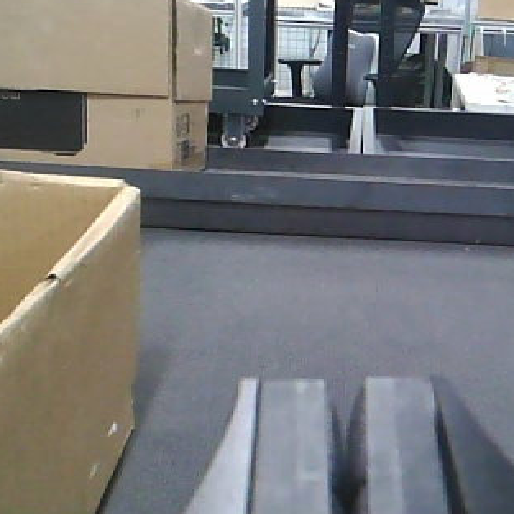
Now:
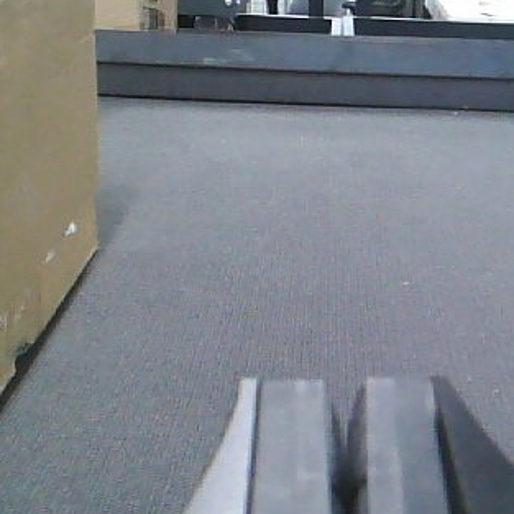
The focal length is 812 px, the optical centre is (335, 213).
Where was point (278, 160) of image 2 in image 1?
[299, 311]
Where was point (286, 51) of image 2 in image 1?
[309, 189]
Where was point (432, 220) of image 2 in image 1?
hidden
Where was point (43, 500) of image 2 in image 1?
out of view
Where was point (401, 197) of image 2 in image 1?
[413, 361]
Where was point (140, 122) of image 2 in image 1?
[172, 262]
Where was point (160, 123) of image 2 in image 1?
[190, 263]
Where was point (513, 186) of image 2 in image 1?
out of view
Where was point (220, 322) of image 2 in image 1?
out of view
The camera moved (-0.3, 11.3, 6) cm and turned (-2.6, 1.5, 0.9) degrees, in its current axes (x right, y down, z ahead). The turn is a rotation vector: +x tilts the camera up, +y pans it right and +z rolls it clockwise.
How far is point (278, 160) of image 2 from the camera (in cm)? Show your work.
Match in image 1: (299, 311)
Lens distortion: small
With the camera's turn undone = (299, 311) rotated by (2.6, -1.5, -0.9) degrees = (279, 275)
Parallax in y = 275 - 160 = 115 px
Pixels from centre = 275 - 213 = 62 px
Depth = (focal length × move down - pixels from centre × move ahead) / parallax = (812 × 11.3 - 62 × 6) / 115 = (9175.6 - 372) / 115 = 8803.6 / 115 = 76.6 cm
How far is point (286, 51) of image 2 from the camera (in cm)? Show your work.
Match in image 1: (309, 189)
Lens distortion: small
With the camera's turn undone = (309, 189) rotated by (2.6, -1.5, -0.9) degrees = (287, 153)
Parallax in y = 153 - 51 = 102 px
Pixels from centre = 153 - 213 = -60 px
Depth = (focal length × move down - pixels from centre × move ahead) / parallax = (812 × 11.3 - (-60) × 6) / 102 = (9175.6 - (-360)) / 102 = 9535.6 / 102 = 93.5 cm
